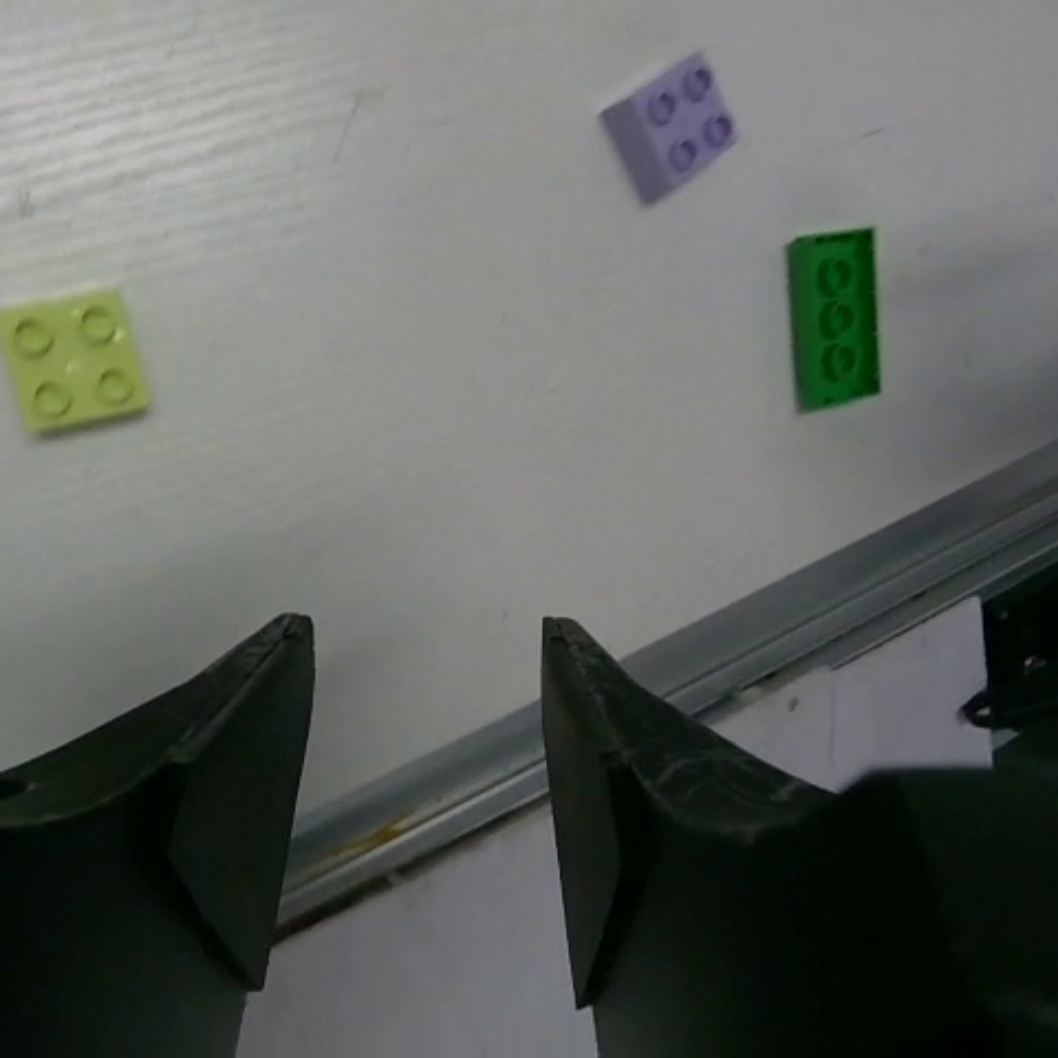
Prompt: At a 50 mm opening, is the lavender lego at column 671, row 131 too wide for the gripper fingers?
(a) Yes
(b) No
Response: b

Prompt: Along the horizontal axis of the image, is the green lego at column 832, row 265 left or right of the lavender lego at column 671, row 131?
(a) right
(b) left
Response: a

Prompt: Toward the yellow-green lego at column 71, row 353, how far does the green lego at column 832, row 265 need to go in each camera direction: left/right, up/down, forward/back?
(a) 240 mm to the right, 54 mm up and 99 mm back
(b) 240 mm to the right, 54 mm down and 99 mm back
(c) 240 mm to the left, 54 mm down and 99 mm back
(d) 240 mm to the left, 54 mm up and 99 mm back
Response: c

Prompt: To drag the yellow-green lego at column 71, row 353 across to the lavender lego at column 671, row 131, does it go up or down in the image?
(a) down
(b) up
Response: b

